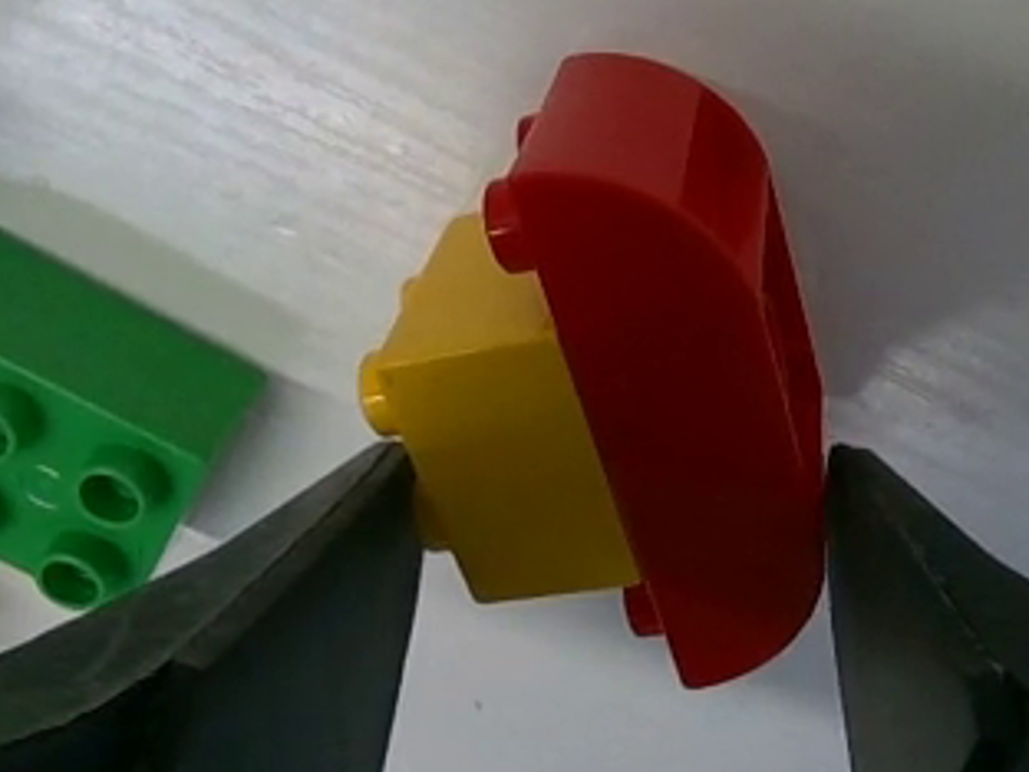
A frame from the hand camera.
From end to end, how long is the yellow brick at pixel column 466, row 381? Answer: ~37 millimetres.
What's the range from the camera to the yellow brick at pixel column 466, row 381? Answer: ~126 millimetres.
